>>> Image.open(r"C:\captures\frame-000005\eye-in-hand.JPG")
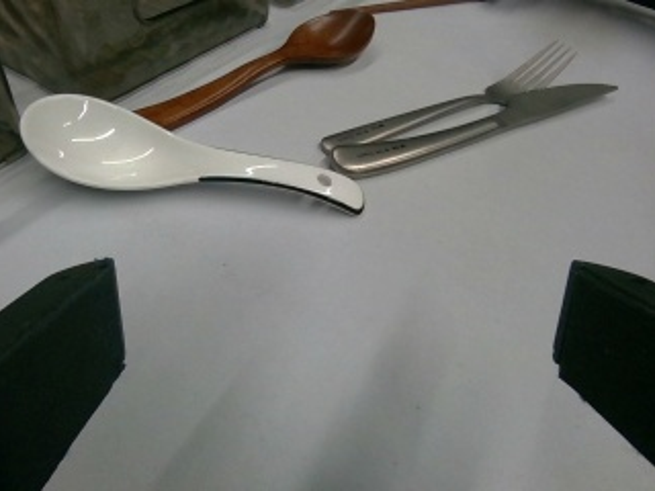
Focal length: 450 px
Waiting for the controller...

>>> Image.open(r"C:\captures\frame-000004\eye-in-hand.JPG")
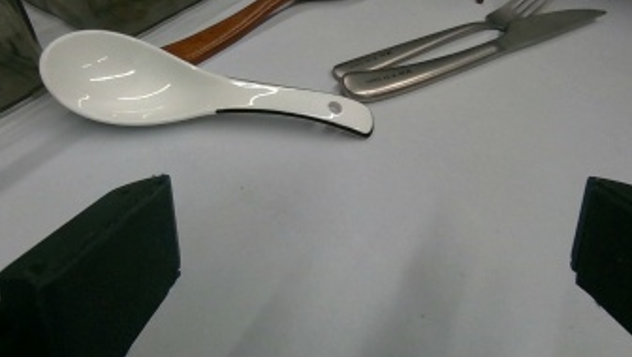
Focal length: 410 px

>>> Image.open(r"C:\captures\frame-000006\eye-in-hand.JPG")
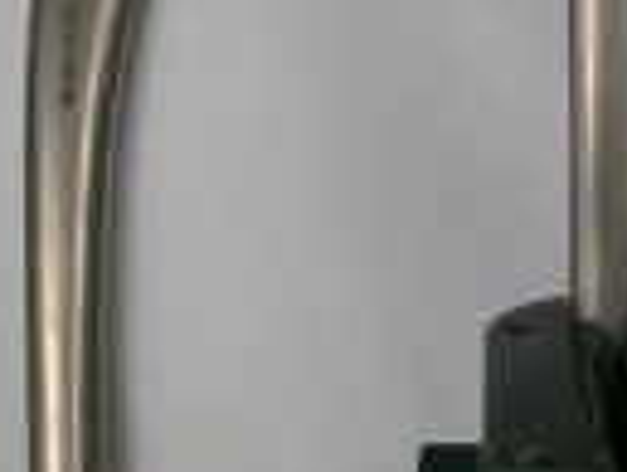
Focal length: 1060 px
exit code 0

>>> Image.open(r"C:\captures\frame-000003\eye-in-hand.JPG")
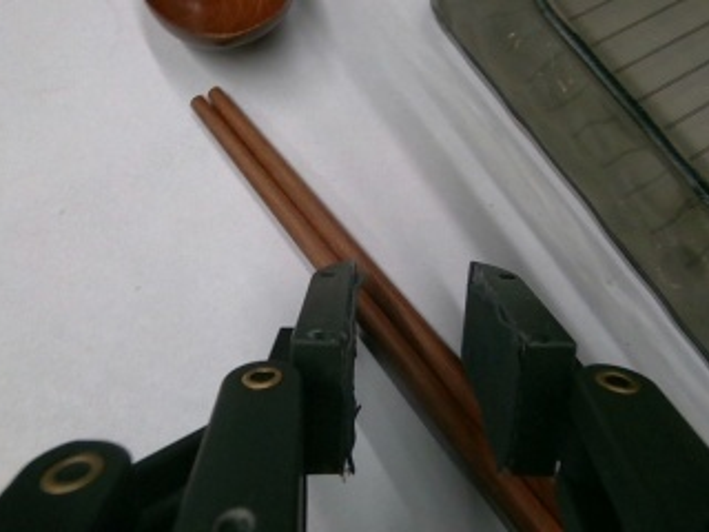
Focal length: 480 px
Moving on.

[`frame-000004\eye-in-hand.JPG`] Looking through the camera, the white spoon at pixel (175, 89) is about 180 mm away.
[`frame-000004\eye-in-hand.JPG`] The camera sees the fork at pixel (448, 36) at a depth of 242 mm.
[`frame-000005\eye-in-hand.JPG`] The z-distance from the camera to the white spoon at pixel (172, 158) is 178 mm.
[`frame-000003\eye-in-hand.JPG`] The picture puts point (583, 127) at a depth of 104 mm.
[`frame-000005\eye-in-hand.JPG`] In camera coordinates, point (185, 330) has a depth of 143 mm.
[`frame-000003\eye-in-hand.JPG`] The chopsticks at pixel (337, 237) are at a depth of 115 mm.
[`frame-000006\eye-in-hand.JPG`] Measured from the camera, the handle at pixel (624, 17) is 78 mm away.
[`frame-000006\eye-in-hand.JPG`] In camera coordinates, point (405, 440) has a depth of 150 mm.
